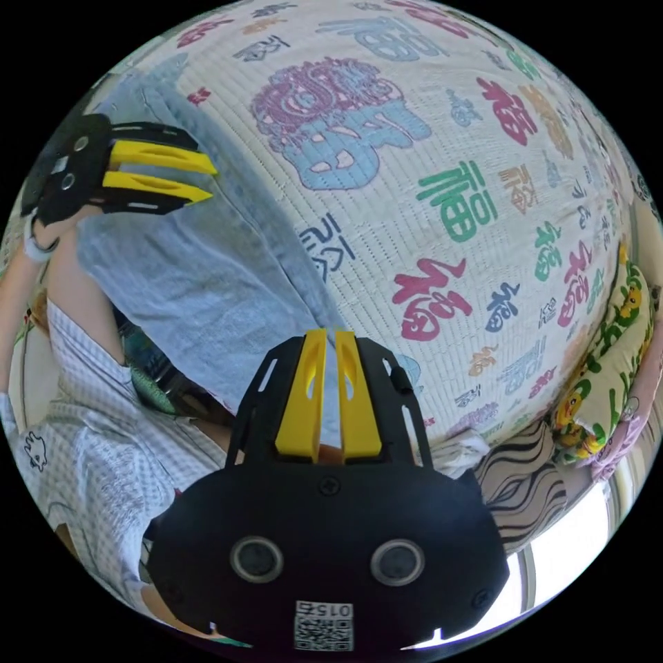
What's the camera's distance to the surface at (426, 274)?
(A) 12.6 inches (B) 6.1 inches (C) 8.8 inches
(C) 8.8 inches
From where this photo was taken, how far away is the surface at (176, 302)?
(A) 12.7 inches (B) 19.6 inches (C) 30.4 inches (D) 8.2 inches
(D) 8.2 inches
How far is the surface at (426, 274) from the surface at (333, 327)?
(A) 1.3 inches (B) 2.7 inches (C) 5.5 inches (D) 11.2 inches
(C) 5.5 inches
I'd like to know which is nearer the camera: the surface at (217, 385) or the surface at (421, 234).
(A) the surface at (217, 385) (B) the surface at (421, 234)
(B) the surface at (421, 234)
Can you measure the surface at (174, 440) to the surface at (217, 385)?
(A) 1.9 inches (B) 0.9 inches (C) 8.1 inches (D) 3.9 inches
(C) 8.1 inches
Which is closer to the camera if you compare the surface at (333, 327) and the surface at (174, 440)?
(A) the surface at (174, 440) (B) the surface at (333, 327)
(B) the surface at (333, 327)
